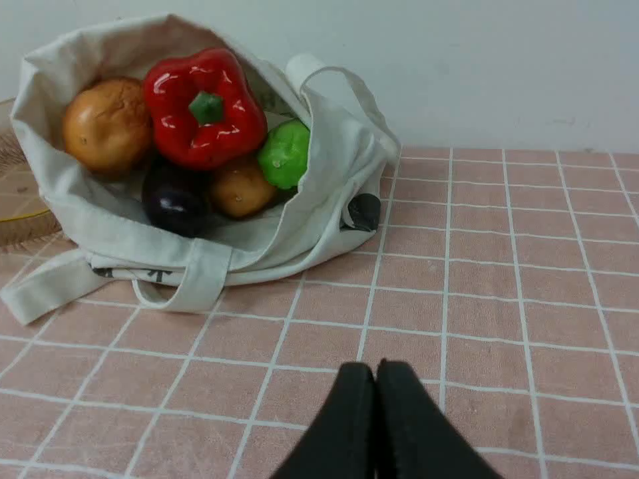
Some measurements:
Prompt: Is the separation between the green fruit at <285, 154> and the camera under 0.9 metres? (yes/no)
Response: yes

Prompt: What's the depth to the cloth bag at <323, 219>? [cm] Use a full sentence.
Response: The distance between the lens and the cloth bag at <323, 219> is 41.6 centimetres.

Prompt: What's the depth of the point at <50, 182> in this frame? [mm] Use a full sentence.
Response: From where the picture was taken, the point at <50, 182> is about 385 millimetres away.

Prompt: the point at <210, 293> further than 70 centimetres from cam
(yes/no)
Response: no

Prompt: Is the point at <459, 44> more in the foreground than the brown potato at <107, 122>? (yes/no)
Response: no

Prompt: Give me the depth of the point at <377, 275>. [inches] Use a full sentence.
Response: The z-distance from the camera to the point at <377, 275> is 16.5 inches.

